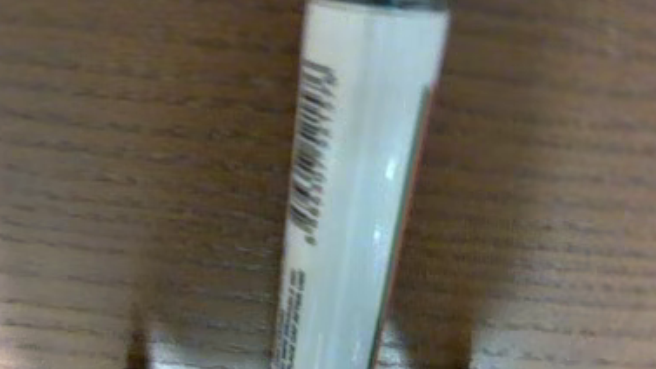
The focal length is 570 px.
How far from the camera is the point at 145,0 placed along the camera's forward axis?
74 millimetres

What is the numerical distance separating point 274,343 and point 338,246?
24 millimetres

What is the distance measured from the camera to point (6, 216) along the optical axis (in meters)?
0.084

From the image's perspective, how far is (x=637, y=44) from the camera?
81mm

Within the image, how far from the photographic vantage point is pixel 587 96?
0.083 meters

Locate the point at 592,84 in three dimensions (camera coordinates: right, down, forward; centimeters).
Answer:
(3.7, -1.4, 8.3)

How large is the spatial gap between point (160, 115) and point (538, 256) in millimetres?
62

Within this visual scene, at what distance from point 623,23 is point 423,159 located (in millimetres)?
32

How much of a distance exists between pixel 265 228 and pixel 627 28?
0.058 metres

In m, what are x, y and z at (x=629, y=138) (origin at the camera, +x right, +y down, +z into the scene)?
(0.044, -0.007, 0.086)

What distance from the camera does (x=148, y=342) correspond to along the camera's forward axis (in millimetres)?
93

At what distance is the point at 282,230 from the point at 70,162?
0.109ft

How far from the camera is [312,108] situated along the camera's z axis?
69 millimetres

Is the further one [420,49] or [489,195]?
[489,195]

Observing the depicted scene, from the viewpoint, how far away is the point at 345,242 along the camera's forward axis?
0.238 ft

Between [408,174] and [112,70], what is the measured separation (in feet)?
0.141

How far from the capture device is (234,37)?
77 mm

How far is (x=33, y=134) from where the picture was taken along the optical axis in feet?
0.261

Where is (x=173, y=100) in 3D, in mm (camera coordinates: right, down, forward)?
(-22, -12, 79)

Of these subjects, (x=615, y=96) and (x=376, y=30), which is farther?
(x=615, y=96)
